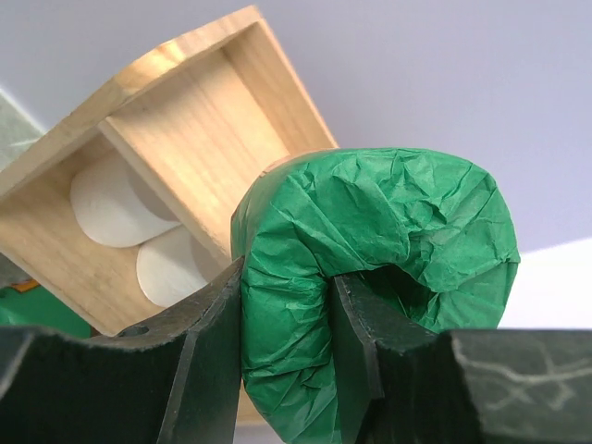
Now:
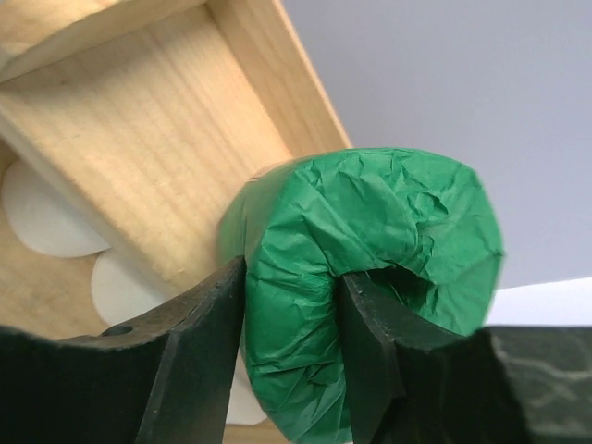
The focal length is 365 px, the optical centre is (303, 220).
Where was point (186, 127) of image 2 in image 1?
[216, 136]
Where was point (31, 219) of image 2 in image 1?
[95, 215]
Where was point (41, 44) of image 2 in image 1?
[143, 88]
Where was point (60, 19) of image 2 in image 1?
[156, 73]
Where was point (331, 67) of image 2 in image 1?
[320, 87]
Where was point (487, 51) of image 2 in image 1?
[439, 68]
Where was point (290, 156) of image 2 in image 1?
[291, 158]
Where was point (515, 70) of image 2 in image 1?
[463, 81]
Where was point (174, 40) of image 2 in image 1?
[204, 76]
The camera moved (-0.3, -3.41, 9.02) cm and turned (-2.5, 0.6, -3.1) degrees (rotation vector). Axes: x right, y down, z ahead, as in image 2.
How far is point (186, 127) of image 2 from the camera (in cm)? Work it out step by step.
In image 1: (216, 136)
Lens distortion: small
Without the rotation = (216, 136) rotated by (2.5, -0.6, 3.1) degrees = (216, 114)
Shift in x = 216 - 186 = 30 px
Pixels from centre = 216 - 303 = -87 px
Depth = (focal length × move right - pixels from centre × move ahead) / shift = (365 × (-0.3) - (-87) × 9.02) / 30 = (-109.5 - (-784.74)) / 30 = 675.24 / 30 = 22.5 cm
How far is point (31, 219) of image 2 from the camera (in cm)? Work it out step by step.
In image 1: (95, 215)
Lens distortion: small
Without the rotation = (95, 215) rotated by (2.5, -0.6, 3.1) degrees = (90, 188)
Shift in x = 90 - 31 = 59 px
Pixels from centre = 90 - 303 = -213 px
Depth = (focal length × move right - pixels from centre × move ahead) / shift = (365 × (-0.3) - (-213) × 9.02) / 59 = (-109.5 - (-1921.26)) / 59 = 1811.76 / 59 = 30.7 cm
